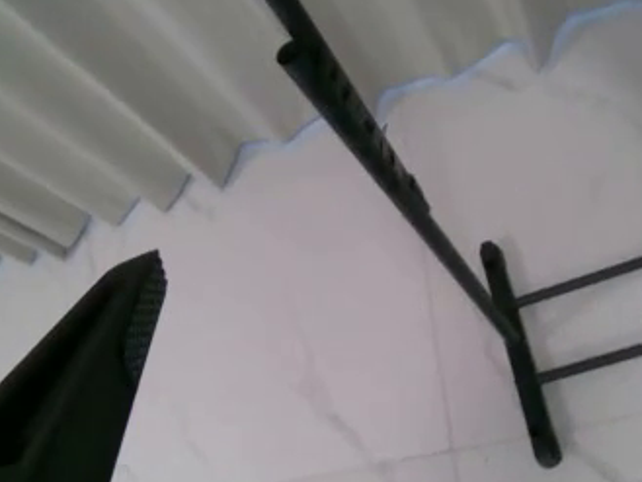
Along the optical axis, what's the offset from the spot at pixel [629, 295] to the spot at pixel [295, 121], in millimeters?
Roughly 507 millimeters

Depth to the spot at pixel [539, 328], please. Give it in millimeters.
Roughly 1064 millimeters

The spot at pixel [596, 471] is how far from the camera, in millimeters?
Roughly 920 millimeters

Does the spot at pixel [151, 410] lie farther from the camera than the spot at pixel [397, 481]? Write 1 for yes and 0 for no.
1

Does the gap between the lens and the spot at pixel [162, 86] exceed 3000 millimeters? Write 1 for yes and 0 for no.
0

dist the spot at pixel [295, 121] to the spot at pixel [151, 410], in millimeters?
Roughly 733 millimeters

